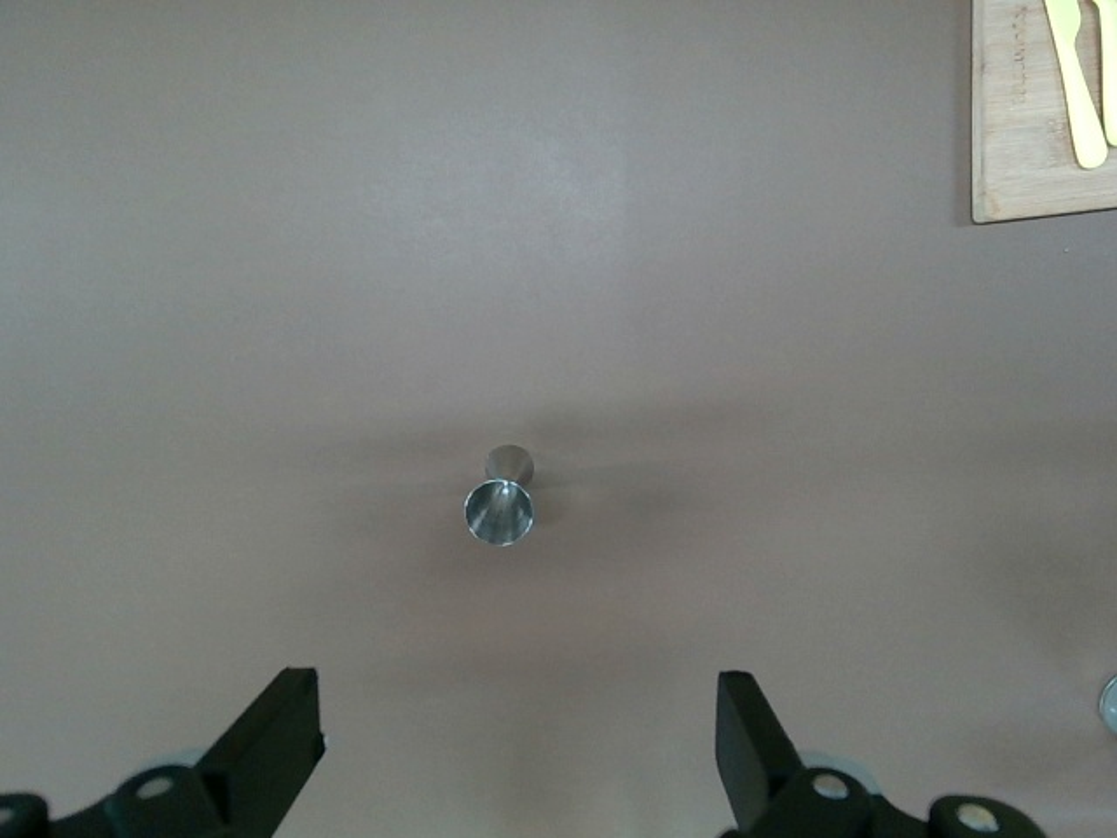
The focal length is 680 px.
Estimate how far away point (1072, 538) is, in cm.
60.4
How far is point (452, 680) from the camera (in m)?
0.616
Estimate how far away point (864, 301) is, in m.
0.553
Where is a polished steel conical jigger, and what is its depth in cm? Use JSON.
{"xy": [498, 507], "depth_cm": 46.8}
